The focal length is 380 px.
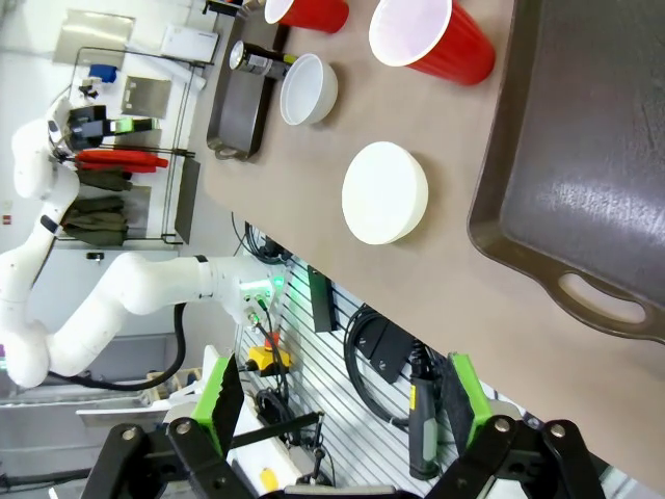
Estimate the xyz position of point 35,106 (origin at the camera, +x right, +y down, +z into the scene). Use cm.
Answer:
(-223.7, -113.6, 203.2)

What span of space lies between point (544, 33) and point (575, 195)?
0.16 m

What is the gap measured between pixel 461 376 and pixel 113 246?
3803 mm

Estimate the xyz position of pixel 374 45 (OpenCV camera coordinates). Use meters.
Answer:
(0.039, -0.204, 0.321)

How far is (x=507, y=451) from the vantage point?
81 millimetres

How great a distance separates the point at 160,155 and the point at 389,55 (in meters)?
3.29

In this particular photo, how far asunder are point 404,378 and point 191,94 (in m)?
2.94

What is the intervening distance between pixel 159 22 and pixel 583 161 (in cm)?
303.5

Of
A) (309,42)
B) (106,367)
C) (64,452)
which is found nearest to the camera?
(309,42)

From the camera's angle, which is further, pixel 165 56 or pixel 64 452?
pixel 165 56

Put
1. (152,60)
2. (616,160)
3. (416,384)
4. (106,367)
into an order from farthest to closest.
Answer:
1. (106,367)
2. (152,60)
3. (416,384)
4. (616,160)

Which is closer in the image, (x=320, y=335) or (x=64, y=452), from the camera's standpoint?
(x=320, y=335)

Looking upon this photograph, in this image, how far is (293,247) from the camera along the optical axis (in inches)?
24.51

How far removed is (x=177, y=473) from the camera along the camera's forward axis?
3.57 inches

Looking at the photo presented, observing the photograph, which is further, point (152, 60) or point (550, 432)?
point (152, 60)

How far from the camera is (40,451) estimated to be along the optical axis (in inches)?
70.35

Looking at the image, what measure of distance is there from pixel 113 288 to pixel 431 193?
65.5cm

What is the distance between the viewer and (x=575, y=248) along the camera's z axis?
0.912 feet

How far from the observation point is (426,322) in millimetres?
412

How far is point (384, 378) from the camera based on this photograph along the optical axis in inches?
25.09

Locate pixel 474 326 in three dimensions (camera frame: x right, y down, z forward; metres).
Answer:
(0.144, 0.071, 0.364)

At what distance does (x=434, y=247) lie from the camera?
40.4 cm

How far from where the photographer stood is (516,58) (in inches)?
11.47
